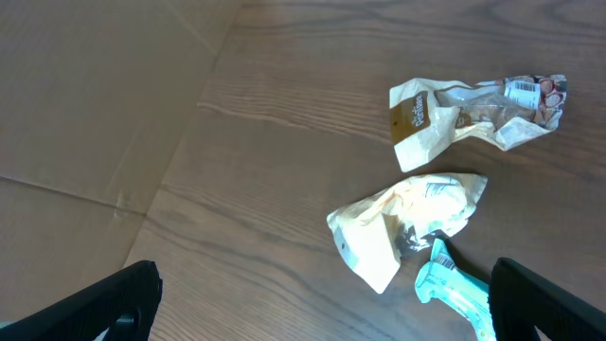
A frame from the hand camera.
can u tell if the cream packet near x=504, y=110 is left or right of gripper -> right
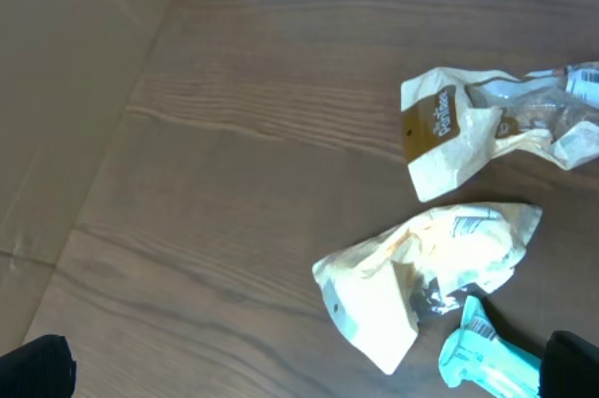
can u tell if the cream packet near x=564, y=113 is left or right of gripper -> right
